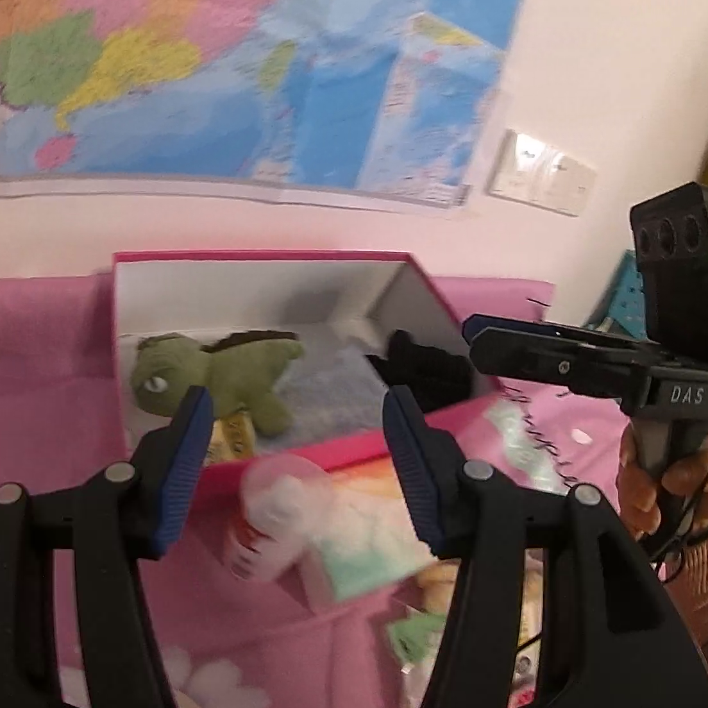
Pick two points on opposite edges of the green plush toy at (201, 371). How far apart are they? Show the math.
Real span ≈ 9.9 cm
Endpoints: (137, 360), (274, 384)
Span in the image = sqrt((274 - 137)^2 + (384 - 360)^2) = 139 px
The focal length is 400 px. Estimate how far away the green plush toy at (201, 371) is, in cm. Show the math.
Distance = focal length * real span / span in the image = 400 * 9.9 / 139 = 28.5 cm
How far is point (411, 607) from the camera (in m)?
0.204
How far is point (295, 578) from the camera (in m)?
0.216
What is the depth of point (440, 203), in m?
0.414
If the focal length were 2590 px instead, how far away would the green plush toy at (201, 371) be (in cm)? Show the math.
Distance = focal length * real span / span in the image = 2590 * 9.9 / 139 = 184.5 cm
